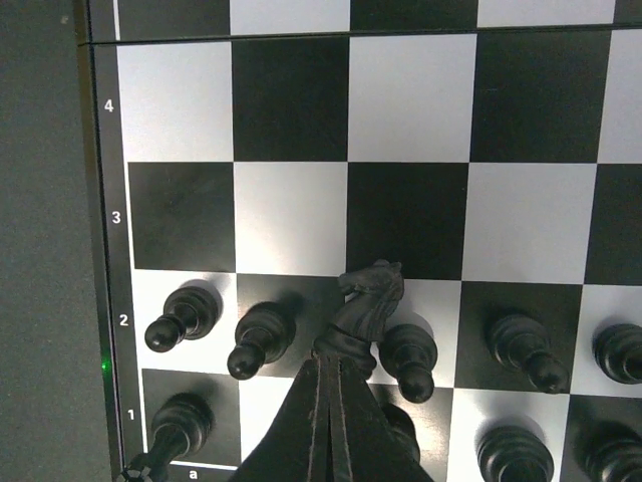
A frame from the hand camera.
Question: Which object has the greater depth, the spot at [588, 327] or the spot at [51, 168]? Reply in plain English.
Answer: Between the spot at [51, 168] and the spot at [588, 327], the one that lies farther from the camera is the spot at [51, 168].

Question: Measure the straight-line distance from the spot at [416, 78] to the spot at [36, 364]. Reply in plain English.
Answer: The spot at [416, 78] and the spot at [36, 364] are 16.1 cm apart.

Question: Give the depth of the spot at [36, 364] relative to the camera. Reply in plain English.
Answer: Relative to the camera, the spot at [36, 364] sits at a depth of 14.3 cm.

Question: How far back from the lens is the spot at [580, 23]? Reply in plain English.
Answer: The camera sees the spot at [580, 23] at a depth of 9.4 cm.

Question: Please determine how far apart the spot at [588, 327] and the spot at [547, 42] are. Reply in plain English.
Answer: From the spot at [588, 327] to the spot at [547, 42] it is 7.4 cm.

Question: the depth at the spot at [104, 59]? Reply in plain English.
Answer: The distance from the camera to the spot at [104, 59] is 10.8 cm.

